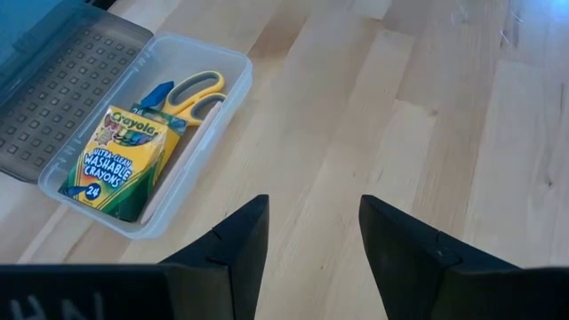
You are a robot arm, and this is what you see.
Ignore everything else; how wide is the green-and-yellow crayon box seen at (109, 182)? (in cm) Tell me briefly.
The green-and-yellow crayon box seen at (109, 182) is roughly 7.5 centimetres across.
